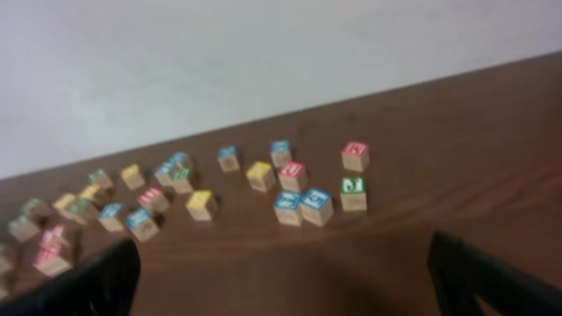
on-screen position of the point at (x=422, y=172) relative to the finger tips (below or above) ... above
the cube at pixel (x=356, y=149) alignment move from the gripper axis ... 11.1 centimetres right, 9.1 centimetres down
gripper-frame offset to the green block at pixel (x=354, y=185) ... 9.3 centimetres right, 11.0 centimetres down, 23.9 centimetres forward
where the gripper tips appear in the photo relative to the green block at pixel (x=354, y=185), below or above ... below
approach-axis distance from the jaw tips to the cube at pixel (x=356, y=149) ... 31.0 centimetres
